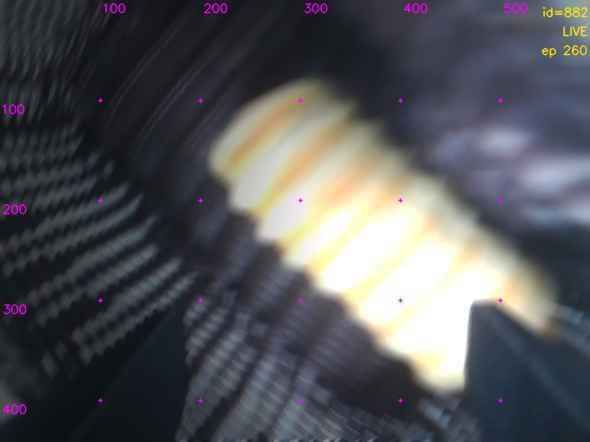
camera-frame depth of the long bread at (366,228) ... 19.7 centimeters.
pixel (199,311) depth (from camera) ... 24.1 centimeters.
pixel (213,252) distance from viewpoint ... 24.4 centimeters.
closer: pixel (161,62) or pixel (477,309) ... Pixel (477,309).
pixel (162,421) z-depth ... 10.7 centimeters.
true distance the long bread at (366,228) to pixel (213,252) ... 7.8 centimeters.
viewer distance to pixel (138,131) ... 24.3 centimeters.
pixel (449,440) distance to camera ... 23.6 centimeters.
